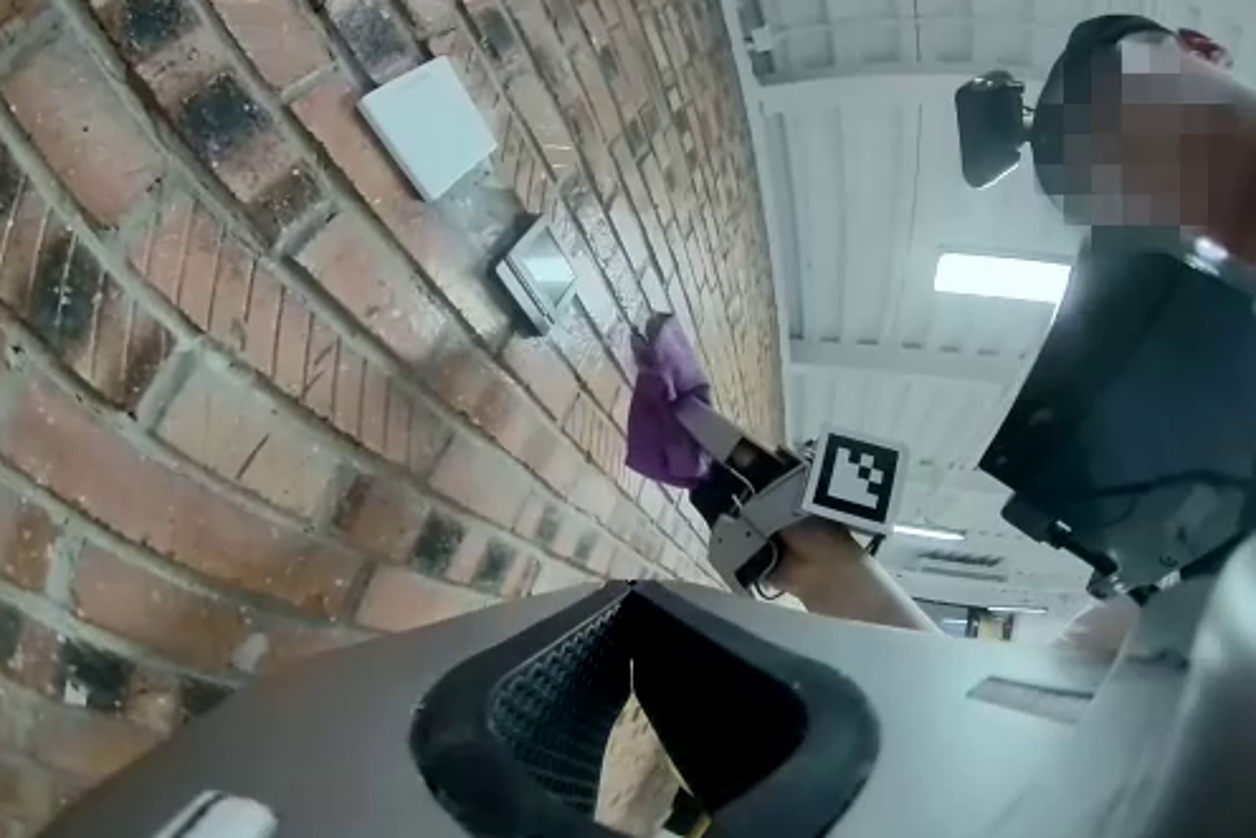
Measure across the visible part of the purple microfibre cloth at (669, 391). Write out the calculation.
True size ≈ 14.4 cm
Endpoints: (666, 481), (672, 317)
Size in pixels = √((672 - 666)² + (481 - 317)²) = 164 px
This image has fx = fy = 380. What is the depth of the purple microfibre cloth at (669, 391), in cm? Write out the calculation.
Depth = focal length × true size / size in pixels = 380 × 14.4 / 164 = 33.4 cm
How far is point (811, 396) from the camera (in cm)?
243.8
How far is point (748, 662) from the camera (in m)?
0.06
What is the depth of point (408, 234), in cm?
24.9
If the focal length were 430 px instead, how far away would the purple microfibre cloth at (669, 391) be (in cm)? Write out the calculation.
Depth = focal length × true size / size in pixels = 430 × 14.4 / 164 = 37.8 cm
